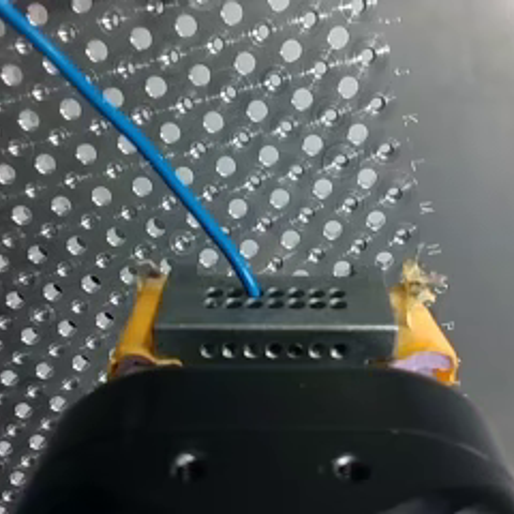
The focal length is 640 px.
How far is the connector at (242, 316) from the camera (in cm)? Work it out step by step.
Physical size ≈ 4.2 cm
Opposite edges: (157, 316), (392, 316)
Apparent size = 392 - 157 = 235 px
Depth = focal length × physical size / apparent size = 640 × 4.2 / 235 = 11.4 cm
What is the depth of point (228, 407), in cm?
8.1
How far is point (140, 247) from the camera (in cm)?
30.8
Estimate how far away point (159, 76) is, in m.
0.278
